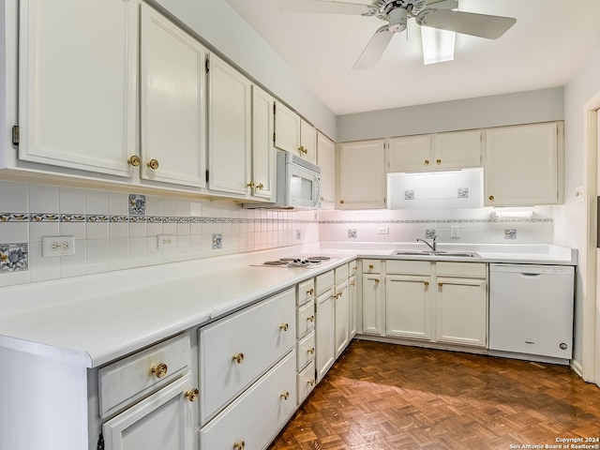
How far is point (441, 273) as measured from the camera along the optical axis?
2.95 metres

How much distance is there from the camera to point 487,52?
226 centimetres

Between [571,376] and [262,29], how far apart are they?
3.31m

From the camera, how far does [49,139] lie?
0.96 metres

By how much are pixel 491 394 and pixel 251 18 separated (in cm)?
283

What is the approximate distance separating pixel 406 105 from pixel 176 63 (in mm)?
2517

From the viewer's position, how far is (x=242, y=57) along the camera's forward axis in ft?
6.11

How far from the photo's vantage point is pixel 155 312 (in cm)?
111

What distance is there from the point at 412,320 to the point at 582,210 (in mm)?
1572

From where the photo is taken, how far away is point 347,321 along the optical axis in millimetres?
2918

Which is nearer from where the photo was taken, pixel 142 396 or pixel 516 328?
pixel 142 396

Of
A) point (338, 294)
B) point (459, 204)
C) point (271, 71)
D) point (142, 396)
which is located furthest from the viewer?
point (459, 204)

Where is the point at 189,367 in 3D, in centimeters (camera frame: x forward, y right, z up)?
(109, -37, -48)

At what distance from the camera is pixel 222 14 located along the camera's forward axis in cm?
170

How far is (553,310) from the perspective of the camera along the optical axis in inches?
104

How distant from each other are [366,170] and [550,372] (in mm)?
2348

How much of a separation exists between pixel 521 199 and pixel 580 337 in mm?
1189

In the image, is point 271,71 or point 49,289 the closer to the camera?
point 49,289

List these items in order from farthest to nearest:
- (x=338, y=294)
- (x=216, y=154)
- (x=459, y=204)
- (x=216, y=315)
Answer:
(x=459, y=204), (x=338, y=294), (x=216, y=154), (x=216, y=315)

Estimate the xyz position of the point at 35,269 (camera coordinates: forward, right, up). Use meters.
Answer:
(1.18, -0.96, -0.16)

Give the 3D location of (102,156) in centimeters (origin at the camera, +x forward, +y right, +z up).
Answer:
(112, -68, 24)

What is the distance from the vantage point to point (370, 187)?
3.49 metres
